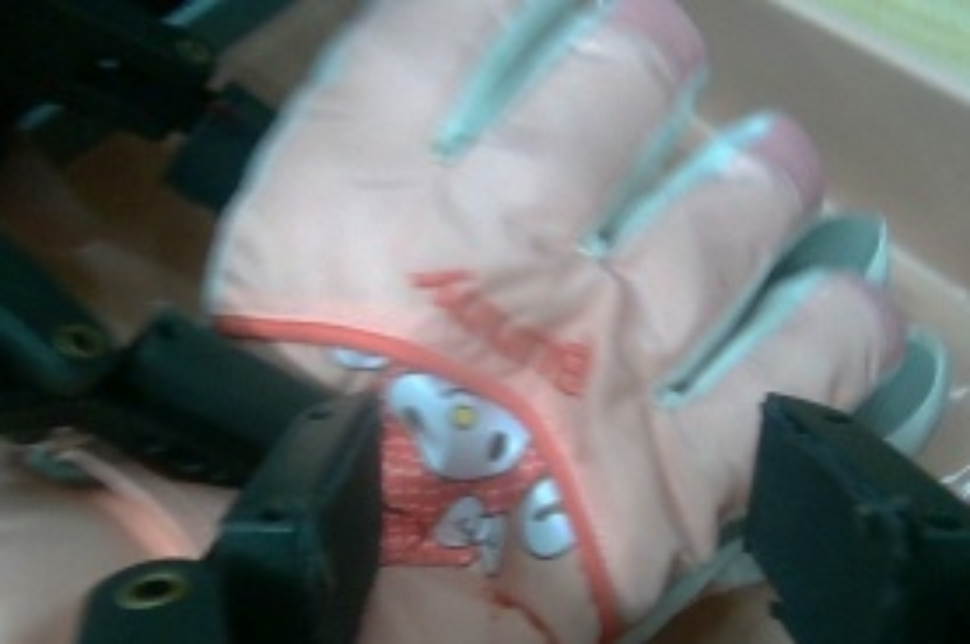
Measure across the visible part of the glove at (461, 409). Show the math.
Physical size ≈ 9.3 cm
Edge pixels: (240, 198), (661, 599)
Size in pixels = sqrt((661 - 240)^2 + (599 - 198)^2) = 581 px
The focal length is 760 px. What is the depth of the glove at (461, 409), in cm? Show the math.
Distance from the camera = focal length * physical size / size in pixels = 760 * 9.3 / 581 = 12.2 cm
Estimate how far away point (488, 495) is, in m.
0.12
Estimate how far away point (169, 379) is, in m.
0.09
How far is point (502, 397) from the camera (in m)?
0.12
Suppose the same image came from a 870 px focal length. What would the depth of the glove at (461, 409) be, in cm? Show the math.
Distance from the camera = focal length * physical size / size in pixels = 870 * 9.3 / 581 = 13.9 cm
